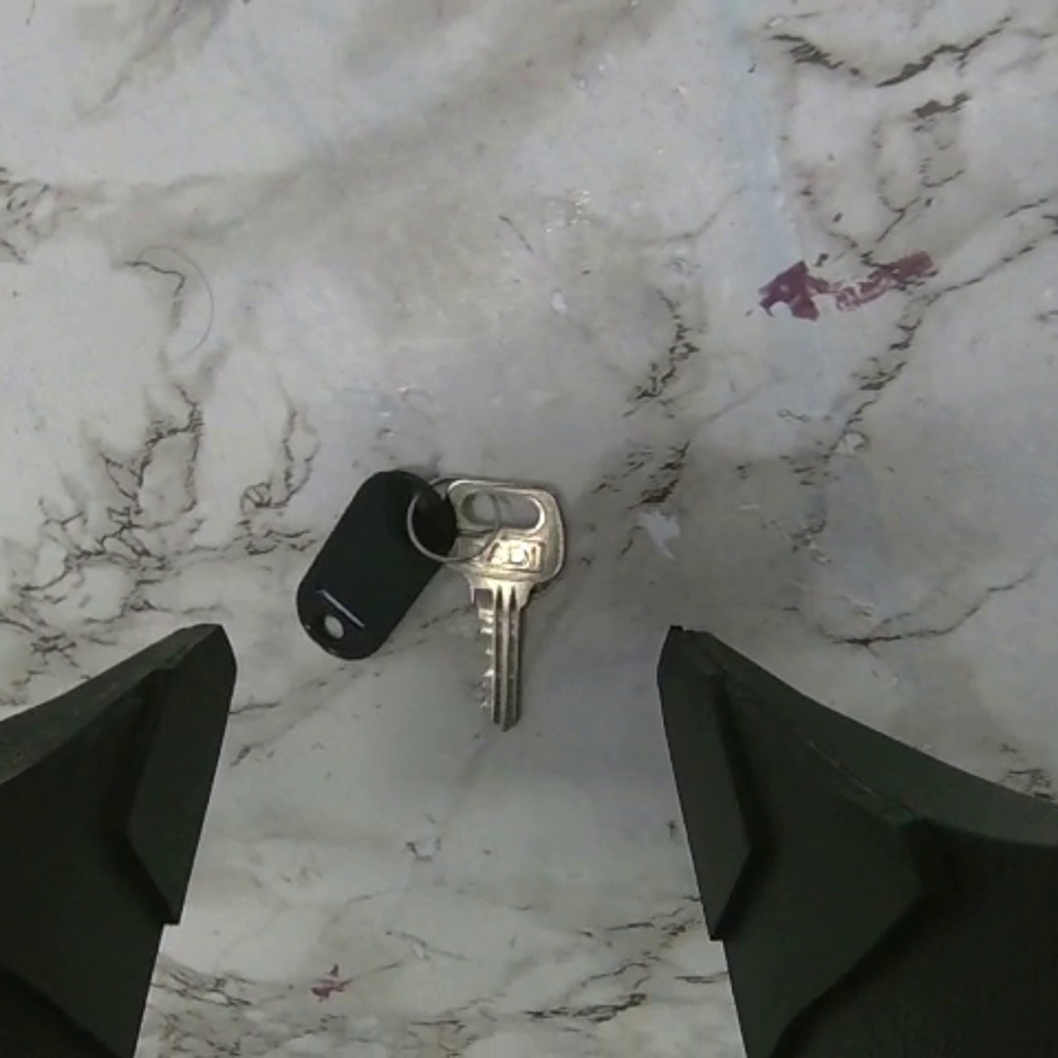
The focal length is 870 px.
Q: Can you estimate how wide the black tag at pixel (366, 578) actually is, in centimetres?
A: Something like 2 cm.
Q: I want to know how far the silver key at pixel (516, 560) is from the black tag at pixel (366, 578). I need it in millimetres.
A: 32 mm or so.
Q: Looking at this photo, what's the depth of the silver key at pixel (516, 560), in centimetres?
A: 17 cm.
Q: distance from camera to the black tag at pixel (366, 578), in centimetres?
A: 18 cm from the camera.
